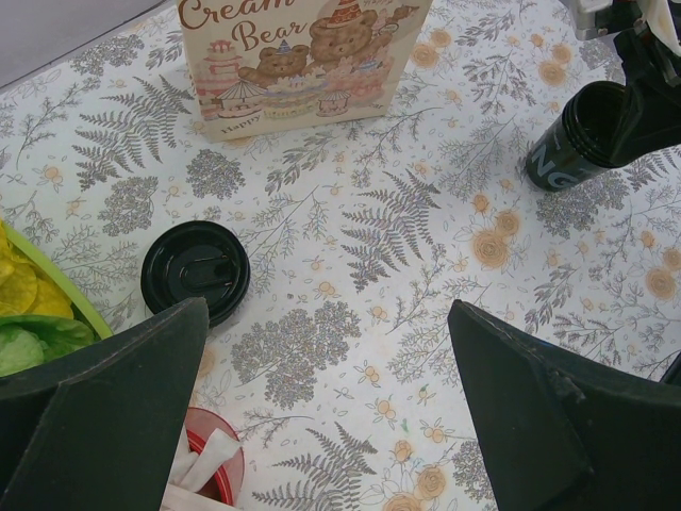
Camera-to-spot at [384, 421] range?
40.6 cm

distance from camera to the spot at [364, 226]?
45.8 cm

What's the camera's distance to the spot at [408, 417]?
41.0 cm

